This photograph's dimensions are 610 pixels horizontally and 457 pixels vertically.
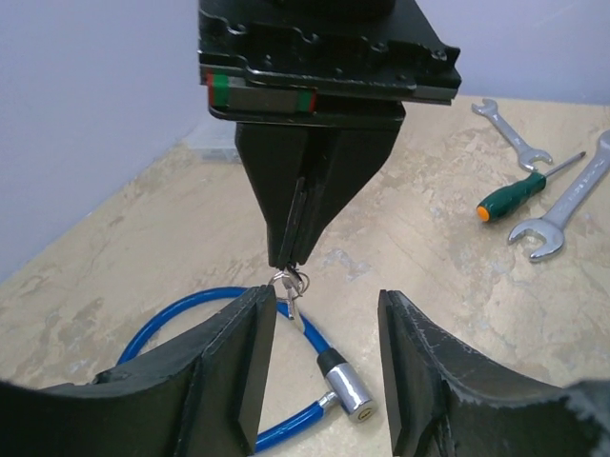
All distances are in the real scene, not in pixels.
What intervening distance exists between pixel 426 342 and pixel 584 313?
12.06 inches

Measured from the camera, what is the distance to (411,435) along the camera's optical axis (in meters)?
0.084

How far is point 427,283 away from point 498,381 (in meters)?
0.329

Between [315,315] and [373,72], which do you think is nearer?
[373,72]

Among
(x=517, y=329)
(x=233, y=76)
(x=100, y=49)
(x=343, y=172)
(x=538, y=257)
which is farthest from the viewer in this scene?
(x=100, y=49)

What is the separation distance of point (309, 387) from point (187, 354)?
281 millimetres

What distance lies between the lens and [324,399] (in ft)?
1.051

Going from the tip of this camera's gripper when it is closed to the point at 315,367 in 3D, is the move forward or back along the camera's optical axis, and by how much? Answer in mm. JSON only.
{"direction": "forward", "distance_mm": 209}

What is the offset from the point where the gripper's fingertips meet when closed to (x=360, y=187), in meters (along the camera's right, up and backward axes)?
(0.013, 0.040, -0.003)

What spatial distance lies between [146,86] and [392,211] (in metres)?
0.464

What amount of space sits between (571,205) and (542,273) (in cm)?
9.1

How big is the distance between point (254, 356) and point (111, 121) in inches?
24.99

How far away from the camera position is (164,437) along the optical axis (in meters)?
0.064

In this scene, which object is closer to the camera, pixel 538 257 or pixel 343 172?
pixel 343 172

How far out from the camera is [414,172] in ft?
1.651

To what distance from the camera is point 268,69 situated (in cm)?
11.2

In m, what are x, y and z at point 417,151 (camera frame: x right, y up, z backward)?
(0.150, 0.102, -0.533)

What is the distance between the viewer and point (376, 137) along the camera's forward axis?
0.135 meters

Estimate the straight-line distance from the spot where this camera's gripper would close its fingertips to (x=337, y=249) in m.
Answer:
0.302

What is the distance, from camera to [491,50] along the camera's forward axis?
570 mm

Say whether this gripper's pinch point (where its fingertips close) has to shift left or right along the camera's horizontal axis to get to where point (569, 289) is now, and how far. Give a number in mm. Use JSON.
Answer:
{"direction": "right", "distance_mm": 221}

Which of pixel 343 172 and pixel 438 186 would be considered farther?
pixel 438 186

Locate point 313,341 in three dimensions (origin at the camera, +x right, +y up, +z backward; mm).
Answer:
(8, -99, -361)

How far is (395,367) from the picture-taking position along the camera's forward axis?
0.110 m

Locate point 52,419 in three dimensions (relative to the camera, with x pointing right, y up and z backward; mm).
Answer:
(-26, -20, -45)

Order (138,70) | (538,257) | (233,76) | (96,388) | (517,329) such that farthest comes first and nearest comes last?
(138,70) > (538,257) > (517,329) > (233,76) > (96,388)

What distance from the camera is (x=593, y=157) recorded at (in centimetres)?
43.0
